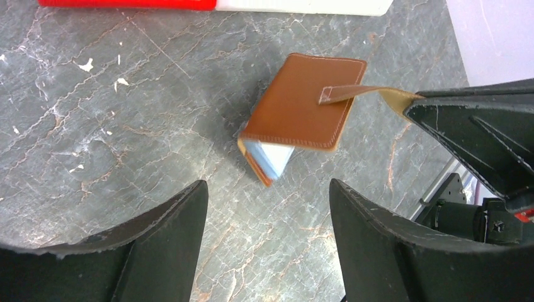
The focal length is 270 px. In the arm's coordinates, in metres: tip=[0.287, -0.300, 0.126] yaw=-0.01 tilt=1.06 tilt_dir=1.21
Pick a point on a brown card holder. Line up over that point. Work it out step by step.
Brown card holder: at (305, 105)
Where the gripper would land: (202, 181)
Gap right in the image ~ 0.053 m
Gap up in the image ~ 0.059 m
Image right, in the arm's axes = (cos(yaw), sin(yaw)) = (cos(-0.01), sin(-0.01)) = (1.000, -0.010)
Image up, in the arm's axes = (-sin(yaw), cos(yaw)) = (0.010, 1.000)
Move = gap right * image right + gap up * image up = 0.053 * (1.000, -0.010) + 0.059 * (0.010, 1.000) = (0.054, 0.058) m
New position = tip + move = (0.287, -0.300) + (0.054, 0.058) = (0.341, -0.242) m
Distance to move = sqrt(0.054**2 + 0.058**2) = 0.079 m
Lined up already (within 0.02 m)? 0.079 >= 0.02, so no
